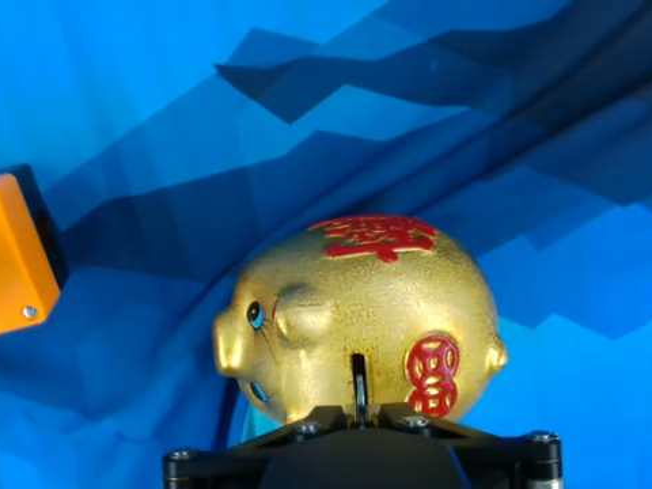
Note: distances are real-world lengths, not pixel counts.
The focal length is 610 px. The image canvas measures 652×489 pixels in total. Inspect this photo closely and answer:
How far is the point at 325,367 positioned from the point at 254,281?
0.211ft

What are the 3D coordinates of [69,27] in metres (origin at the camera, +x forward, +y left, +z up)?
(0.342, 0.137, 0.116)

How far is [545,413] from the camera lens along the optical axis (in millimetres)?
480

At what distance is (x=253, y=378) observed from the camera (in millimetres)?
335

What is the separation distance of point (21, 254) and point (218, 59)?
148 mm

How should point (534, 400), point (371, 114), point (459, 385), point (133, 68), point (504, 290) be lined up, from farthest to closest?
1. point (534, 400)
2. point (504, 290)
3. point (371, 114)
4. point (133, 68)
5. point (459, 385)

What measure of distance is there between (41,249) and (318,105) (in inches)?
6.87

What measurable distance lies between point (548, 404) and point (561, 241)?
13.7 centimetres

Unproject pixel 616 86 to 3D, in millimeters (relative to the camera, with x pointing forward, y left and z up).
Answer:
(402, -194, 106)

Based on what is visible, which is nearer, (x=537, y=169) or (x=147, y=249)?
(x=147, y=249)

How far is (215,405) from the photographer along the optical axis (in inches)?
16.68

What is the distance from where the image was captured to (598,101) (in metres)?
0.403

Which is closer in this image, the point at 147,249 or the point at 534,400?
the point at 147,249

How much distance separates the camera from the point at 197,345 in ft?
1.343

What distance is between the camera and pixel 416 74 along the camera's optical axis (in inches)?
14.91

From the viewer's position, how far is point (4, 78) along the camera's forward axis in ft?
1.130

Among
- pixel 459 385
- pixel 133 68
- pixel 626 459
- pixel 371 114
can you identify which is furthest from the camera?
pixel 626 459

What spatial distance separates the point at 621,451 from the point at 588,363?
98 millimetres

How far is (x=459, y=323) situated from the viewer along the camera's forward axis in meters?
0.312

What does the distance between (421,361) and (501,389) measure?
194 millimetres

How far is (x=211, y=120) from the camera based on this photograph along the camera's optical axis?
368 mm

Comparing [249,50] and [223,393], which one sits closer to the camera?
[249,50]

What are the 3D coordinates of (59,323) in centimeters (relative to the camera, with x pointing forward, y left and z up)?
(39.2, 16.4, -4.9)
